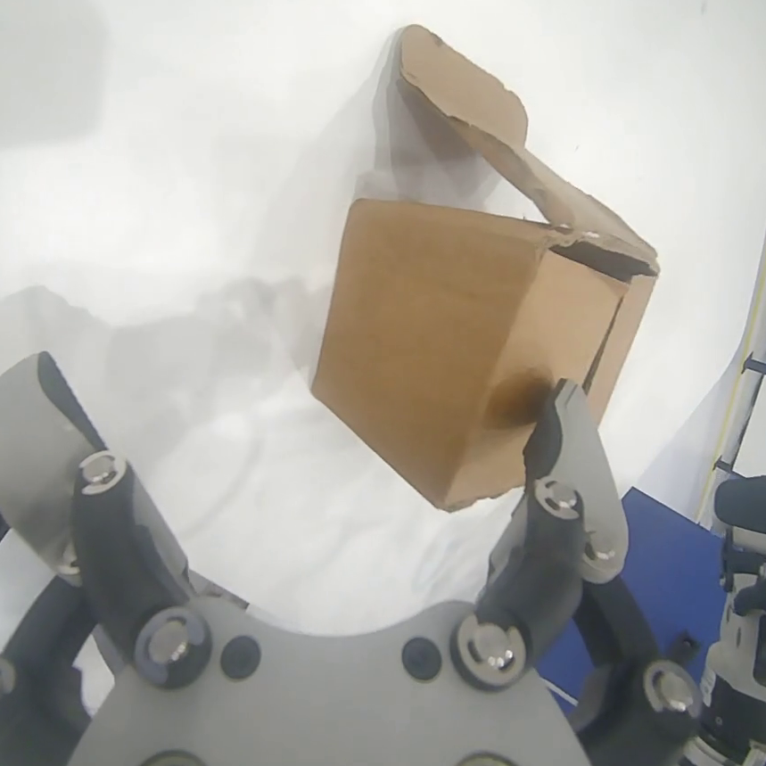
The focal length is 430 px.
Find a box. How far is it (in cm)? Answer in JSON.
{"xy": [457, 315], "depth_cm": 12.9}
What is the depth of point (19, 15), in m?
0.094
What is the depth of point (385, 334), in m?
0.152
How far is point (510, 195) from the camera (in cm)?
20.6
